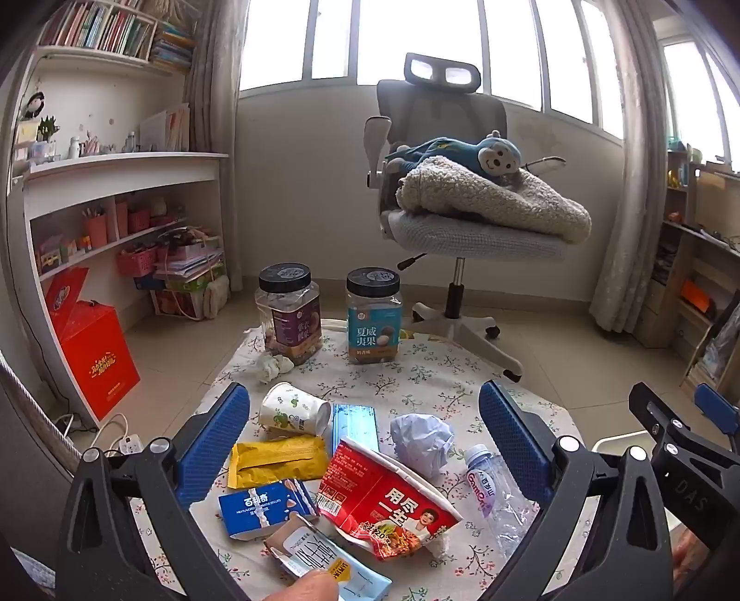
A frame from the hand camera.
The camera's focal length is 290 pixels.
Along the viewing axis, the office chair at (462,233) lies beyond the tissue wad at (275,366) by 3.1 inches.
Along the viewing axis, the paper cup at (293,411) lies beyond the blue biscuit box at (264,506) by 4.3 inches.
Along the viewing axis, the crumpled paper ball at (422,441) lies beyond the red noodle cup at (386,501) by 2.8 inches.
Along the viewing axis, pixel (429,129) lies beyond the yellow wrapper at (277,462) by 23.4 inches.
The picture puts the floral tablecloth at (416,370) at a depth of 19.8 inches.
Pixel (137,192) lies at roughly 37.7 inches from the camera.
